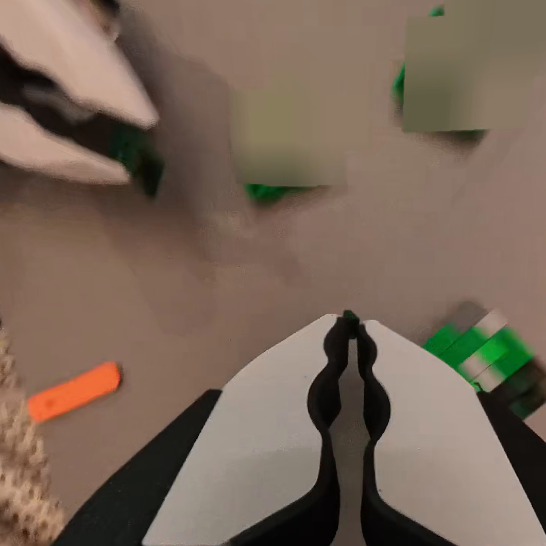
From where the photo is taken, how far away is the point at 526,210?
16.2 cm

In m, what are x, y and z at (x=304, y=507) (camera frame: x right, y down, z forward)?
(0.005, 0.039, 0.062)

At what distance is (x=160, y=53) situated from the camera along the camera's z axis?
26.6 cm

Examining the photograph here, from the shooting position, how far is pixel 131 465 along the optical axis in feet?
0.253

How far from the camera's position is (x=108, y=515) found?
2.64 inches

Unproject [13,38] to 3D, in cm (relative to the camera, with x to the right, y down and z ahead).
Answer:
(-8.3, -7.5, 18.0)

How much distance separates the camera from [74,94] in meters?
0.177

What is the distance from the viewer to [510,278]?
16.1cm

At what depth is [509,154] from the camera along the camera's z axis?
0.551ft

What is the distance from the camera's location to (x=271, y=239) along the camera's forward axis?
222mm

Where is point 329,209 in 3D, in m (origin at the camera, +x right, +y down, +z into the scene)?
(0.030, -0.028, 0.207)

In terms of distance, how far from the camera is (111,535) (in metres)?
0.064
